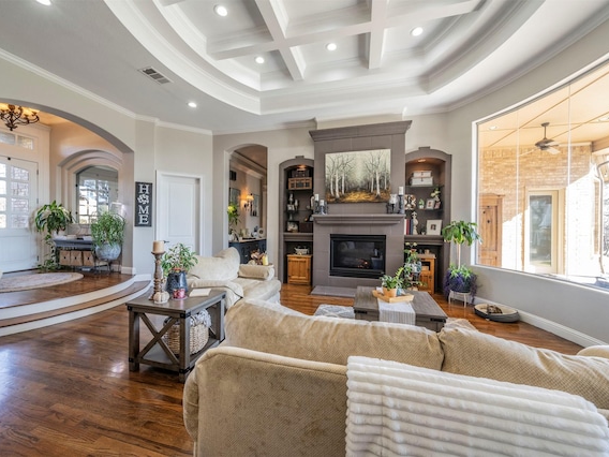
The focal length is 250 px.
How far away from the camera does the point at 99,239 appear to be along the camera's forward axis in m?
4.66

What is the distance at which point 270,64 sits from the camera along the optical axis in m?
3.98

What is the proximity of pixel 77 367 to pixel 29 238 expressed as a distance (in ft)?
17.8

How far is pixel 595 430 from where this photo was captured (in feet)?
1.87

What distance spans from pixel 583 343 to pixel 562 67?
3.08 meters

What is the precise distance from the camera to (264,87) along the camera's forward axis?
4.42 metres

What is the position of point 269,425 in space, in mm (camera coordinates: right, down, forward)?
(-118, 668, 848)

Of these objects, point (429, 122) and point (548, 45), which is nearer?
point (548, 45)

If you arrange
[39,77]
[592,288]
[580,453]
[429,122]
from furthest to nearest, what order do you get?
[429,122] → [39,77] → [592,288] → [580,453]

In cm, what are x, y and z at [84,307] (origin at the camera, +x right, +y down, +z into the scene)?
(-288, 103, 327)

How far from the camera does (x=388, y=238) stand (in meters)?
4.65

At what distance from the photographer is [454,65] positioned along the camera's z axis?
351 centimetres

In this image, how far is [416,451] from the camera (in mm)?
673

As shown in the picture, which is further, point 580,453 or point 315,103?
point 315,103

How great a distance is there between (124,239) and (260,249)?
9.66ft

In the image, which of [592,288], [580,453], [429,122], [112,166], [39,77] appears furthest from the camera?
[112,166]

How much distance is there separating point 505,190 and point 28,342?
22.2ft

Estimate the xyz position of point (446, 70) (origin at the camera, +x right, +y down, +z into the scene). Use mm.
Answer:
(2074, -2307, 3619)

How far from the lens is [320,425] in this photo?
794 mm

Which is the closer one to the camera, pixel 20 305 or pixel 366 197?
pixel 20 305

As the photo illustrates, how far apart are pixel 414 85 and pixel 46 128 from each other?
793cm

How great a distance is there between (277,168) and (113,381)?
14.2ft

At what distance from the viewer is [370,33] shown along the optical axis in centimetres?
318
